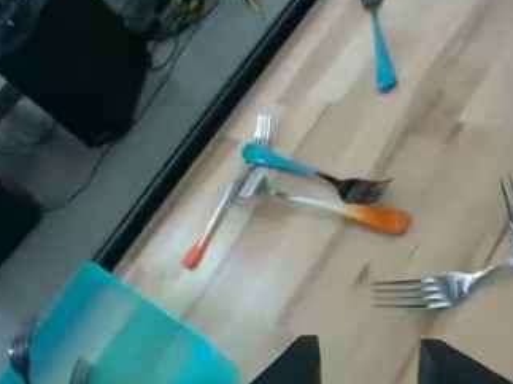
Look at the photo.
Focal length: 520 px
gripper tip distance to the green tray at [105, 375] (centimeters): 42.8
